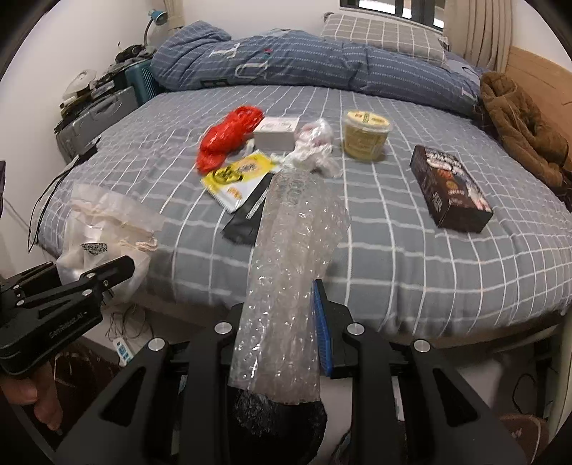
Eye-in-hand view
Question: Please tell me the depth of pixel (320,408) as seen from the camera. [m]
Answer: 0.310 meters.

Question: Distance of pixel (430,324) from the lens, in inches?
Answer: 8.1 inches.

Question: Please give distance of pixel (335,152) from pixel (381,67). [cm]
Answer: 63.3 centimeters.

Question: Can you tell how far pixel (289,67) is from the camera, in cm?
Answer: 69.0 centimeters.

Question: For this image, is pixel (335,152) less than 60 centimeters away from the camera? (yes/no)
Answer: Yes.

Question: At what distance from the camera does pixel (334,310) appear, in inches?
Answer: 3.5 inches.

